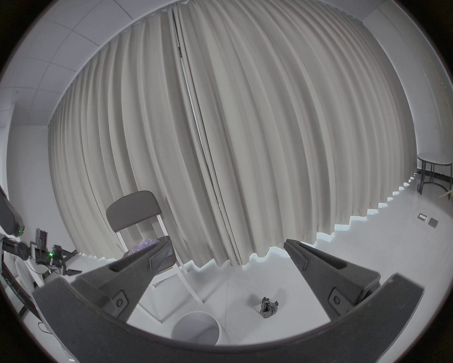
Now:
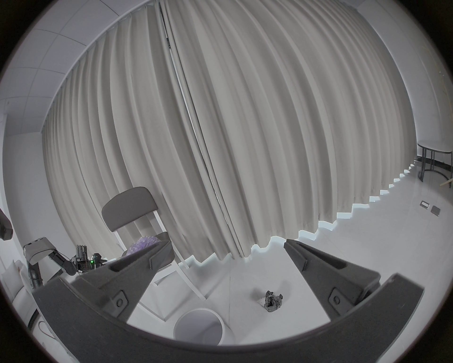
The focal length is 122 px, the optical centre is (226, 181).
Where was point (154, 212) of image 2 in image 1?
[157, 216]
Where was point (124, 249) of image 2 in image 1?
[125, 250]
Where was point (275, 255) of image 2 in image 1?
[273, 265]
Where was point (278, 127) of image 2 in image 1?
[280, 141]
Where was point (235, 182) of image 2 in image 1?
[237, 191]
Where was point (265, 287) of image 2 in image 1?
[262, 294]
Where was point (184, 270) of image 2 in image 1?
[183, 274]
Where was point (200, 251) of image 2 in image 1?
[199, 256]
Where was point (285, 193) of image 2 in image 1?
[285, 204]
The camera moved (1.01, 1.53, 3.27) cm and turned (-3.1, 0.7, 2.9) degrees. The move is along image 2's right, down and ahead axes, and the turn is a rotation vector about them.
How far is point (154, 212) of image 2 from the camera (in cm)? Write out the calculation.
In image 1: (157, 216)
Lens distortion: too large to triangulate
Depth ≈ 79.2 cm
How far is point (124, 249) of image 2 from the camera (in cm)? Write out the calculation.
In image 1: (125, 250)
Lens distortion: too large to triangulate
Depth ≈ 65.5 cm
